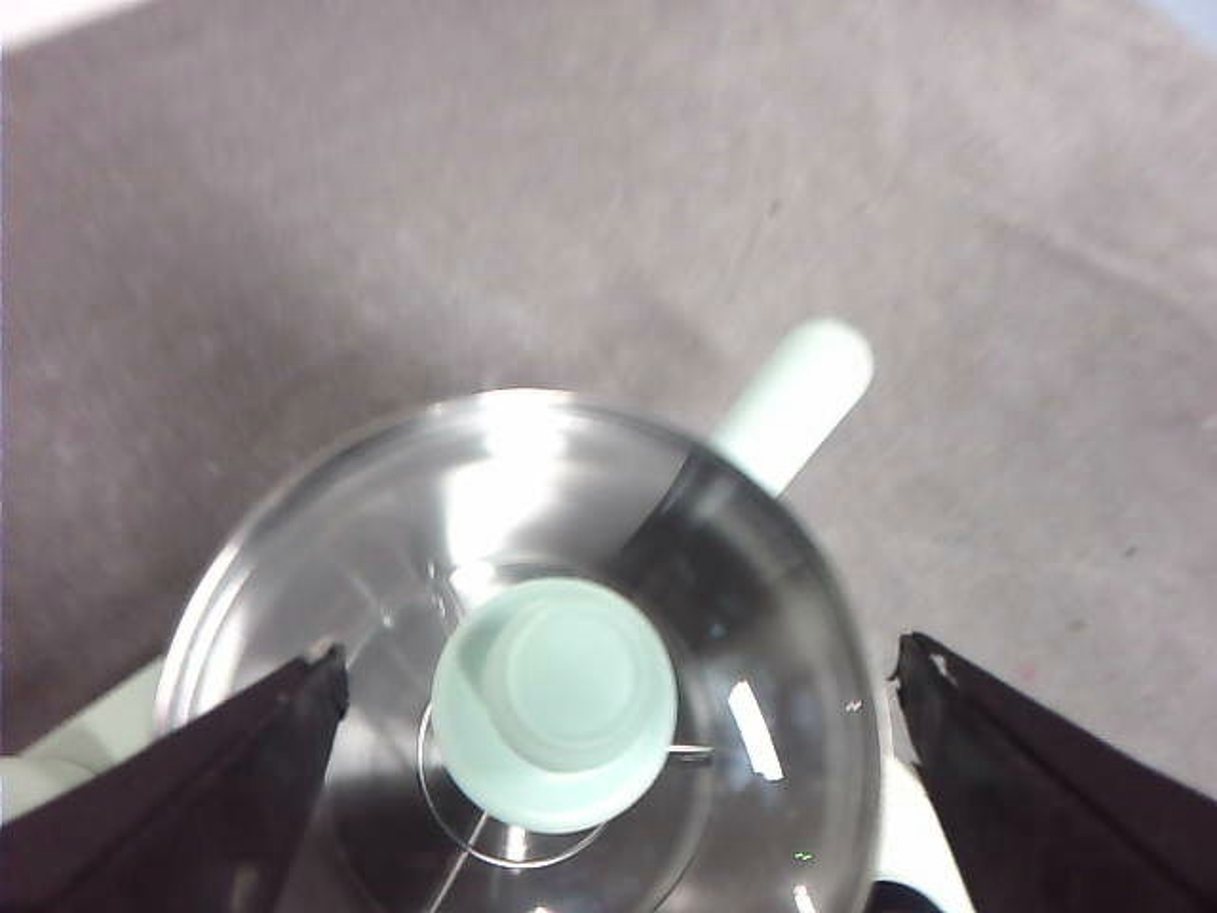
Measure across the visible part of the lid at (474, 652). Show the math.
True span: about 15.3 cm
Edges: (170, 652), (858, 652)
Span in pixels = 858 - 170 = 688 px
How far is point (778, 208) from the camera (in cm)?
45.6
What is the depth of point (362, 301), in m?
0.386
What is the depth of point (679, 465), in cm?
22.1
